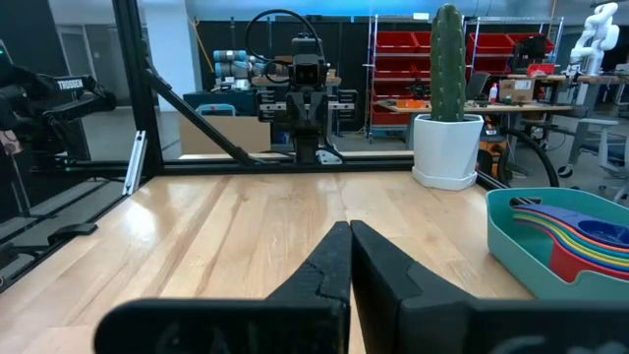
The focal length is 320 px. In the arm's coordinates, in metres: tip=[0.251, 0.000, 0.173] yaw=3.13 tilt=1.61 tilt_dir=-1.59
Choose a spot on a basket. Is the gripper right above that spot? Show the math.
Basket: pixel (523, 252)
Going straight down, the gripper lands: below the picture
Error right in the picture ≈ 0.216 m
Error up in the picture ≈ 0.210 m
Picture right, in the arm's axes = (cos(yaw), sin(yaw)) = (cos(3.13), sin(3.13)) = (-1.000, 0.012)
Picture up, in the arm's axes = (-sin(yaw), cos(yaw)) = (-0.012, -1.000)
Move = error right × picture right + error up × picture up = 0.216 × (-1.000, 0.012) + 0.210 × (-0.012, -1.000) = (-0.219, -0.207) m
Target = tip + move = (0.251, 0.000) + (-0.219, -0.207) = (0.032, -0.207) m
Distance to move = √((-0.219)² + (-0.207)²) = 0.301 m
Lined up (within 0.02 m)? 0.301 ≥ 0.02, so no
